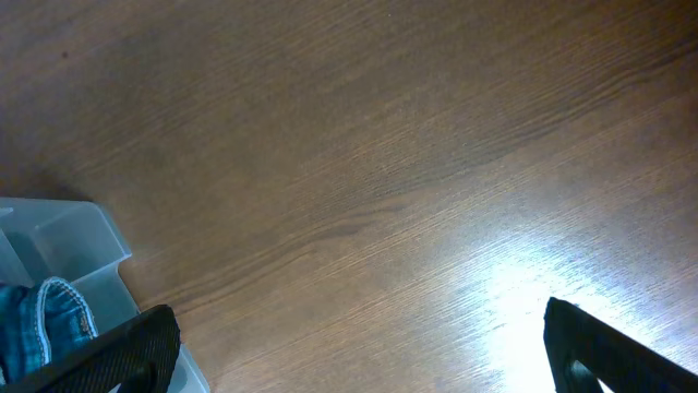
Query: Give the straight-line distance between the blue garment at (37, 304) and the tool tip. Answer in cm.
Result: 25.1
